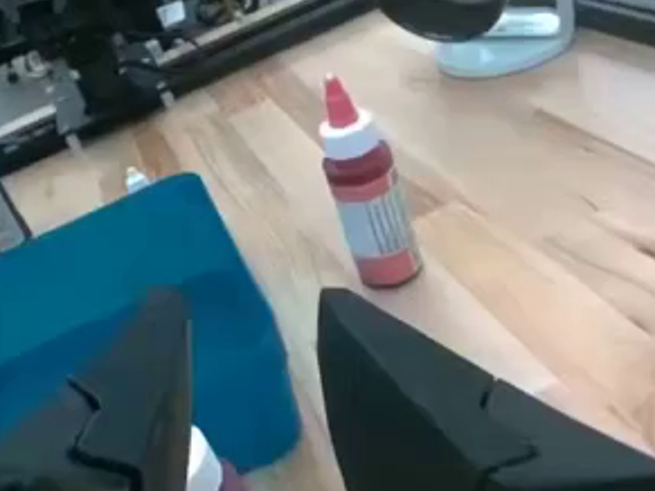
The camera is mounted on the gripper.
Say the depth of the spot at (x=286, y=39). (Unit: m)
Roughly 0.772 m from the viewpoint.
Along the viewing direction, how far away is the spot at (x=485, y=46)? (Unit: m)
Its depth is about 0.587 m.
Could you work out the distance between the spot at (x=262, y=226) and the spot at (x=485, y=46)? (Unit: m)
The distance is about 0.235 m.
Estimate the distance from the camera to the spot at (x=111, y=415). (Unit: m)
Close to 0.066 m.
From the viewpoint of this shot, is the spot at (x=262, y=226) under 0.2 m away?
No
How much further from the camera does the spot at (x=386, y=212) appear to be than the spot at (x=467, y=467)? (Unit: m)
The gap is 0.318 m.
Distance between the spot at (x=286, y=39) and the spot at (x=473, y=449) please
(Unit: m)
Just about 0.747 m.
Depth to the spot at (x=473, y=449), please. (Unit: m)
Its depth is about 0.066 m.
